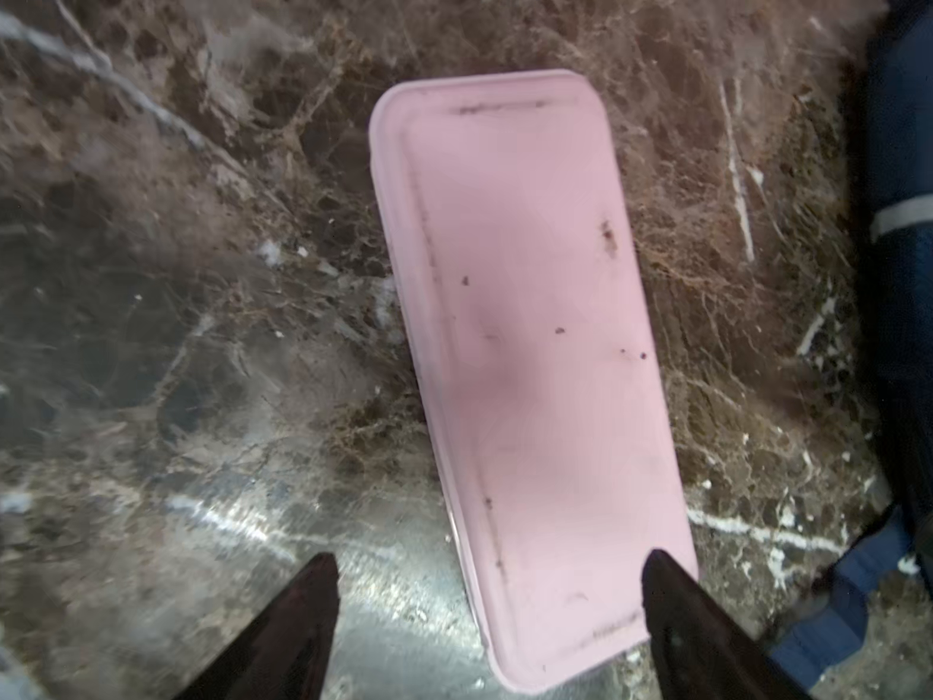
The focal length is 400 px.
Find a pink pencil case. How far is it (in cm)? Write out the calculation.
Location: (532, 371)
Endpoints: (475, 77), (598, 663)
Size in the image = √((598 − 475)² + (663 − 77)²) = 599 px
Real size ≈ 19.9 cm
Distance from the camera = focal length × real size ÷ size in the image = 400 × 19.9 ÷ 599 = 13.3 cm
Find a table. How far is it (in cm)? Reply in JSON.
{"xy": [113, 309], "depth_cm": 13.1}
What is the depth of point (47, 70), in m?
0.13
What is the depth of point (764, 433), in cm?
20.4
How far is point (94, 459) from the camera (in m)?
0.13
